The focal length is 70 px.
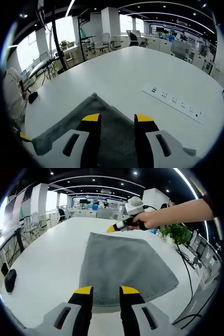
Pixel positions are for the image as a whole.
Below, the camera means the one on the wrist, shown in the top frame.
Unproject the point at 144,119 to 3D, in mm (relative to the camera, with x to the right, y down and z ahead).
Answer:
(38, 51, 87)

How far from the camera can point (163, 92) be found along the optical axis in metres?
0.22

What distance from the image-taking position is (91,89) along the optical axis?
0.862 feet

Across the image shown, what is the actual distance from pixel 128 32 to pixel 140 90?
87.95 inches

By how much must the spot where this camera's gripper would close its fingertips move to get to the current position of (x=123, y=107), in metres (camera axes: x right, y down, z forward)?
(0.010, 0.016, 0.068)

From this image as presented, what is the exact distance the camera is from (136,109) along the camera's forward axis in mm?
185

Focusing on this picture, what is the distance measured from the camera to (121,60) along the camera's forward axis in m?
0.45

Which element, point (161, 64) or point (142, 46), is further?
point (142, 46)

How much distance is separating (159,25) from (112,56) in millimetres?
6824

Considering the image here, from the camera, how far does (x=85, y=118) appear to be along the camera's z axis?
86 mm

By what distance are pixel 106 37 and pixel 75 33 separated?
225.9cm

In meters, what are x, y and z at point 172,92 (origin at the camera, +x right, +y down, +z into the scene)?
(0.209, 0.041, 0.210)

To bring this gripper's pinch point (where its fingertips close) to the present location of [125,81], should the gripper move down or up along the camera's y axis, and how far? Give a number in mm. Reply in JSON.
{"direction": "up", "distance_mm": 54}

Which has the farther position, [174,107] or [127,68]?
[127,68]

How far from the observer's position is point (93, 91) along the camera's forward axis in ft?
0.83

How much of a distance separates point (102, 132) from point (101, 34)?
4.96 metres

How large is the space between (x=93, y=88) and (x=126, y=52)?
0.46 meters

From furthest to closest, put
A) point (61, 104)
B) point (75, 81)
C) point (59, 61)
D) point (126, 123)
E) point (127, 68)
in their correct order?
1. point (59, 61)
2. point (127, 68)
3. point (75, 81)
4. point (61, 104)
5. point (126, 123)

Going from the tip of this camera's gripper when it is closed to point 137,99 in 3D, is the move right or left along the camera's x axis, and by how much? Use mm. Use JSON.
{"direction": "right", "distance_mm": 53}

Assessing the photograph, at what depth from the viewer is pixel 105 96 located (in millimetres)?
231

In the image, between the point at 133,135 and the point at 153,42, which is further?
the point at 153,42

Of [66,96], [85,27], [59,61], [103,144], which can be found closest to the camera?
[103,144]

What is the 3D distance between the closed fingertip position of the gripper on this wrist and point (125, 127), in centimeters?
4.8

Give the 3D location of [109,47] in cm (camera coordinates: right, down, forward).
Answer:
(-26.5, -137.4, 276.6)

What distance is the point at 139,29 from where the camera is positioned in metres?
4.97

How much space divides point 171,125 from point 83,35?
1771 mm

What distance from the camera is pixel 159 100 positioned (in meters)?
0.20
